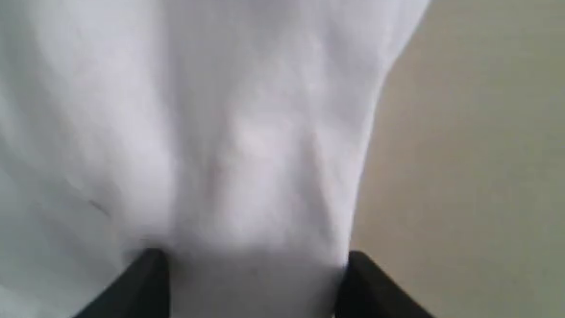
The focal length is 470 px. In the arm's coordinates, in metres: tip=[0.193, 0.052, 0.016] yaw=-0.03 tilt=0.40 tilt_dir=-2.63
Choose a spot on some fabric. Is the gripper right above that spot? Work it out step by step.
Fabric: pixel (175, 99)
Spot straight below the gripper: (253, 283)
Error right in the image ≈ -0.020 m
Error up in the image ≈ 0.046 m
Image right, in the arm's axes = (cos(yaw), sin(yaw)) = (cos(-0.03), sin(-0.03)) = (1.000, -0.030)
Image up, in the arm's axes = (-sin(yaw), cos(yaw)) = (0.030, 1.000)
Move = error right × image right + error up × image up = -0.020 × (1.000, -0.030) + 0.046 × (0.030, 1.000) = (-0.019, 0.047) m
New position = tip + move = (0.193, 0.052) + (-0.019, 0.047) = (0.174, 0.099) m
Length of the move = √((-0.019)² + 0.047²) = 0.051 m
Lined up (within 0.02 m)? 0.051 ≥ 0.02, so no
